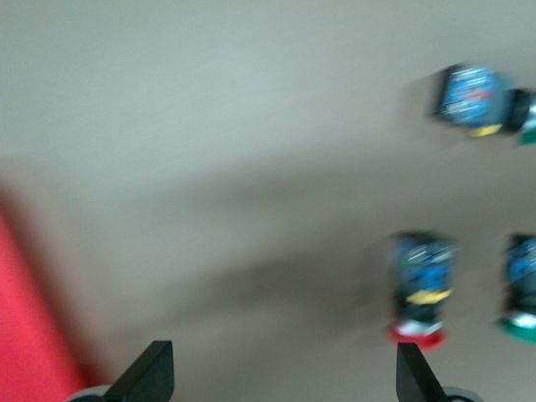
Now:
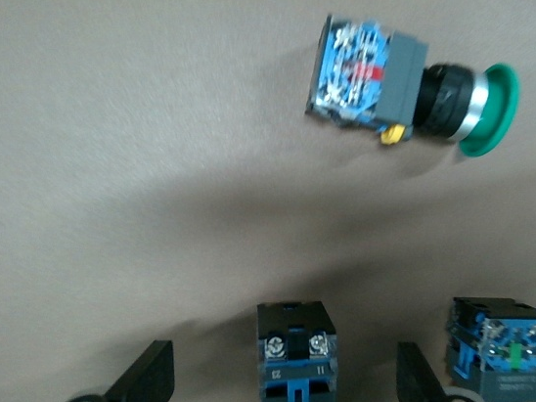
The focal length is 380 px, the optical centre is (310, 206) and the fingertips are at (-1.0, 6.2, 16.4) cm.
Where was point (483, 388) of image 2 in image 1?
[527, 284]
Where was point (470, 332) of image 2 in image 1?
[519, 252]
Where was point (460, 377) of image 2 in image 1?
[510, 281]
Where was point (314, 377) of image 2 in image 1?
[438, 269]
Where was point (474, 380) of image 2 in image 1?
[521, 281]
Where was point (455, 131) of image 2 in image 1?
[520, 128]
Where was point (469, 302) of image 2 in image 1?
[521, 236]
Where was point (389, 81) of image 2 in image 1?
[490, 100]
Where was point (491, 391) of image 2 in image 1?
[532, 286]
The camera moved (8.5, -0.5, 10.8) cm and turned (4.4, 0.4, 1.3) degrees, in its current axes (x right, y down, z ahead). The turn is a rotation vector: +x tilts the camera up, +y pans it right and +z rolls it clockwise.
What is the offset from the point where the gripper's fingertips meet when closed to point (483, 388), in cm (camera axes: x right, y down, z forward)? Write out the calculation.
Match in image 1: (527, 284)
Lens distortion: small
Without the rotation = (527, 284) rotated by (-4.4, -0.4, -1.3) degrees = (530, 310)
Parallax in y = 310 - 388 = -78 px
Pixels from centre = 310 - 206 = 104 px
Depth = (focal length * move down - pixels from centre * move ahead) / parallax = (380 * (-0.5) - 104 * 10.8) / (-78) = (-190 - 1123.2) / (-78) = -1313.2 / (-78) = 16.8 cm
Right of the camera ≈ 7.8 cm
Down from the camera ≈ 8.1 cm
From the fingertips = (right, down, depth) - fingertips = (7.8, 8.1, 16.8) - (-1.0, 6.2, 16.4) = (8.8, 1.9, 0.4) cm
If I closed now, would that point be between the fingertips? no
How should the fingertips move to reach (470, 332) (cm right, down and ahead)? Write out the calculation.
Match in image 1: (519, 252)
Lens distortion: small
Without the rotation = (519, 252) rotated by (-4.4, -0.4, -1.3) degrees = (519, 277)
Parallax in y = 277 - 332 = -55 px
Pixels from centre = 277 - 206 = 71 px
Depth = (focal length * move down - pixels from centre * move ahead) / parallax = (380 * (-0.5) - 71 * 10.8) / (-55) = (-190 - 766.8) / (-55) = -956.8 / (-55) = 17.4 cm
Right of the camera = (x - centre x) * depth / focal length = (470 - 310) * 17.4 / 380 = 7.3 cm
Down from the camera = (y - centre y) * depth / focal length = (332 - 206) * 17.4 / 380 = 5.8 cm
From the fingertips = (right, down, depth) - fingertips = (7.3, 5.8, 17.4) - (-1.0, 6.2, 16.4) = (8.3, -0.4, 1.0) cm
If I closed now, would that point be between the fingertips? no
